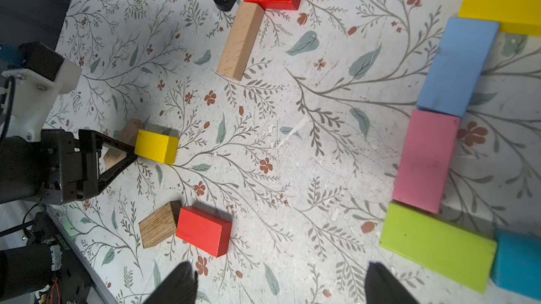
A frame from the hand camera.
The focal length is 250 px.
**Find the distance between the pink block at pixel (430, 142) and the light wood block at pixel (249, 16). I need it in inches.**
Somewhere around 7.8 in.

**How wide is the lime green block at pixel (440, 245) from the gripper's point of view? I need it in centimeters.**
My estimate is 3.0 cm.

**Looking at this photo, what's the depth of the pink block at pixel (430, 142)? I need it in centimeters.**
Depth: 16.9 cm.

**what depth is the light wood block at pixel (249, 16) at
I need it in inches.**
That's 10.3 in.

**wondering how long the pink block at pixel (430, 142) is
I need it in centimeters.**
Looks like 6.0 cm.

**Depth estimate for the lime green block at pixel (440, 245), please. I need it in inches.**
That's 6.3 in.

